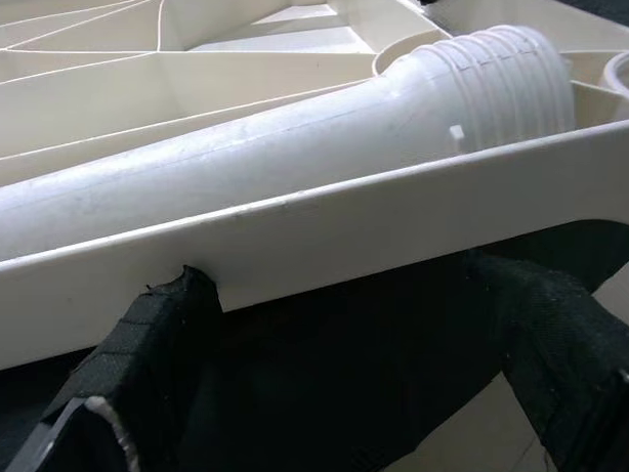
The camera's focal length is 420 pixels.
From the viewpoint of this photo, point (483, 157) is 3.5 inches away.
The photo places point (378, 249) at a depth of 3.8 inches.
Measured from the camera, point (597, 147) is 3.6 inches away.
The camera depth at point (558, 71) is 3.9 inches.
